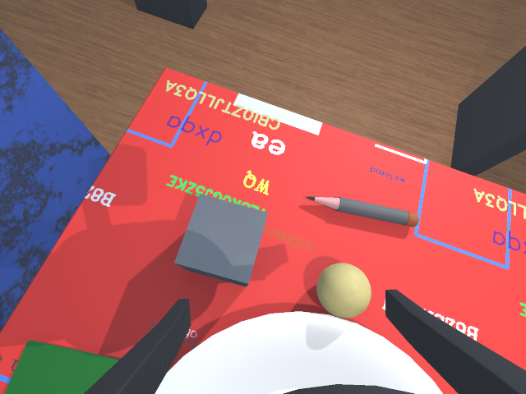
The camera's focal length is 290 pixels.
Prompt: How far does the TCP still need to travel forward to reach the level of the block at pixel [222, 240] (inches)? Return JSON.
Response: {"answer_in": 2.7}

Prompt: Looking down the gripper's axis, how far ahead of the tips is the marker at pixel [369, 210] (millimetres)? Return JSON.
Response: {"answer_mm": 131}

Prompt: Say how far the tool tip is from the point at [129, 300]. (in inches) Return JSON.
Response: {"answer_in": 6.3}

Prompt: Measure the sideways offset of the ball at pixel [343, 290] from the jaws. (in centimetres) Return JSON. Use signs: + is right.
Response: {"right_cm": 4.9}

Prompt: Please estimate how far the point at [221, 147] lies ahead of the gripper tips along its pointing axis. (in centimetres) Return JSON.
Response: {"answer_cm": 16.1}

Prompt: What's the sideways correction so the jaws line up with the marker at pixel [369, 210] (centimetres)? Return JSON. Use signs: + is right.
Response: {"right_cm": 8.8}

